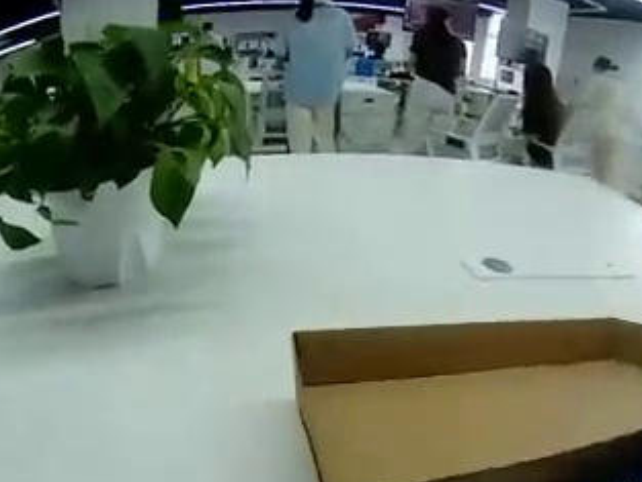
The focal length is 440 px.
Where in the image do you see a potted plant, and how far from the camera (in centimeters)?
(103, 140), 36.2 centimeters

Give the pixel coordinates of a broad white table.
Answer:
(11, 417)

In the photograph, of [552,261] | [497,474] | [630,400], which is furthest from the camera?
[552,261]

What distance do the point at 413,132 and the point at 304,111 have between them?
0.756m

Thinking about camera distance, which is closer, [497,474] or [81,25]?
[497,474]

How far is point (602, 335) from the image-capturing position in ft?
1.072

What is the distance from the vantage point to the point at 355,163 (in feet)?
3.149

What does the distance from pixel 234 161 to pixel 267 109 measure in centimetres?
218.4

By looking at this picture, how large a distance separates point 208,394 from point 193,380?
0.073ft

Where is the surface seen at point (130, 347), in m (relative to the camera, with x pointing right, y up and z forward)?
(-0.181, -0.090, 0.367)

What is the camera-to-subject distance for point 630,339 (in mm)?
309

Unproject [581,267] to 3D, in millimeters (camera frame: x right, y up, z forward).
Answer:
(374, -24, 544)

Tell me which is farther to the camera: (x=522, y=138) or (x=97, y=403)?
(x=522, y=138)

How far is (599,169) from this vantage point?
9.971 feet

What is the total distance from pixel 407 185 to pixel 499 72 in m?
3.142

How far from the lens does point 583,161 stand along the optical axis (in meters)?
2.692

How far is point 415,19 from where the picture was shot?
2.959 metres

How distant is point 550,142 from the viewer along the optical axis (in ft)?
8.659

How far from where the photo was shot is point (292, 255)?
1.751 ft

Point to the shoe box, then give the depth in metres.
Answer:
(526,437), 0.194 metres
